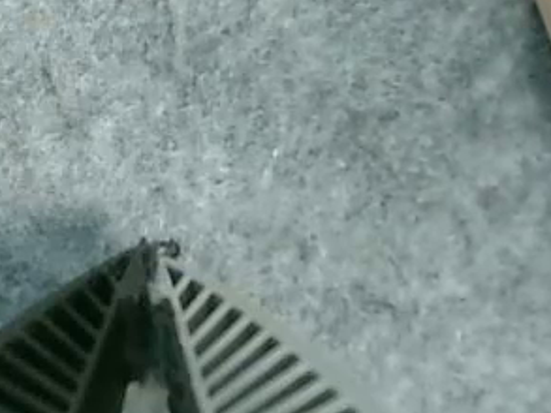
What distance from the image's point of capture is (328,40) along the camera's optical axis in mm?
137

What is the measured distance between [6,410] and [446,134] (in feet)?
0.26

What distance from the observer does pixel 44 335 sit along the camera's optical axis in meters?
0.11

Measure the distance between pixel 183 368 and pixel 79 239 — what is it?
0.04 meters

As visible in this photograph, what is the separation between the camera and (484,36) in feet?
0.45

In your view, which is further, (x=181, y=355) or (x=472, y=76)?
(x=472, y=76)

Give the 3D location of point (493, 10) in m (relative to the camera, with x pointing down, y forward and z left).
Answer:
(-0.031, 0.138, -0.034)

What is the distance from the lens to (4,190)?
0.443 feet

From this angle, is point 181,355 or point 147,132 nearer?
point 181,355

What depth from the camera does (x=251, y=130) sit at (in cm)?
13.6

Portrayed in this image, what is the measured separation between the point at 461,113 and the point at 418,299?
30 millimetres

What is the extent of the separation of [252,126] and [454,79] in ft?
0.11

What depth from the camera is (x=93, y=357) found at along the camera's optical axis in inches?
4.08

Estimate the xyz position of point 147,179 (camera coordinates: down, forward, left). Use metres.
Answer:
(-0.004, 0.136, 0.021)

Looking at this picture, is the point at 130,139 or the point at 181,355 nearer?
the point at 181,355

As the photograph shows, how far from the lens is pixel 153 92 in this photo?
13.6 cm

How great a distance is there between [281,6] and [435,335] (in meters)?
0.06

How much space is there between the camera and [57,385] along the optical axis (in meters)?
0.10

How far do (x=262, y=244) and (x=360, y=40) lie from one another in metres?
0.04

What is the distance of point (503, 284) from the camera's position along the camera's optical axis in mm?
136

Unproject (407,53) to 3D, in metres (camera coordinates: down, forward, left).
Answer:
(-0.024, 0.138, -0.021)
